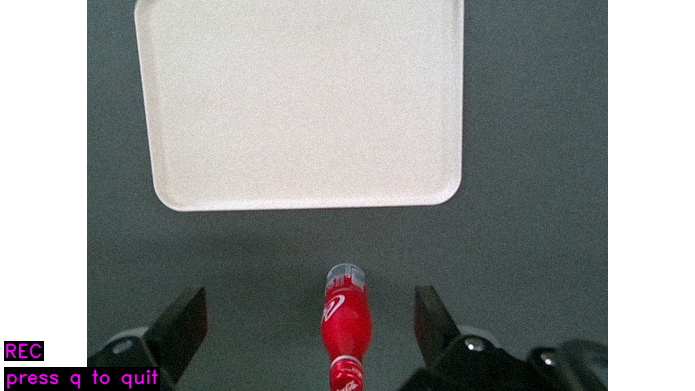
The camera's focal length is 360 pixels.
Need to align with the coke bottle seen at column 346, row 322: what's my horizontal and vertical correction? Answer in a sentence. Centering the claw on the coke bottle seen at column 346, row 322 means moving it 2.5 centimeters right and 11.7 centimeters down.
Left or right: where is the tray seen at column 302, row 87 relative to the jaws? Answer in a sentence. To reach the tray seen at column 302, row 87, the hand has to go left.
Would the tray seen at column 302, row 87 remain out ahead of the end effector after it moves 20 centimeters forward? yes
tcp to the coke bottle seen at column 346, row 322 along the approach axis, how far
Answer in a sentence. The forward offset of the coke bottle seen at column 346, row 322 from the gripper's fingertips along the gripper's pointing direction is 17.4 centimeters.
